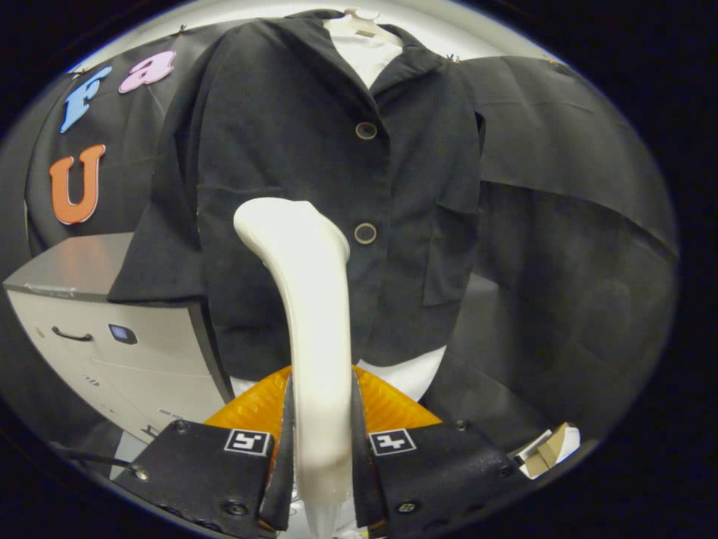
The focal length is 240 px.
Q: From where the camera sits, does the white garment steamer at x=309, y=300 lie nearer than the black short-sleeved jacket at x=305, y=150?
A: yes
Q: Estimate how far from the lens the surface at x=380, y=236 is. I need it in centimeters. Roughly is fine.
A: 26 centimeters
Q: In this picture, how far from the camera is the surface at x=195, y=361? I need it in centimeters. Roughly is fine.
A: 25 centimeters
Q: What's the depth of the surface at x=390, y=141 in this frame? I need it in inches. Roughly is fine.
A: 9 inches
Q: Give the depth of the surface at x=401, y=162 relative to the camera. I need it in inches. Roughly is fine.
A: 10 inches
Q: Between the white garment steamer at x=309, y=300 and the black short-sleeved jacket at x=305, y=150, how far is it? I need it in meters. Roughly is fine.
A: 0.17 meters
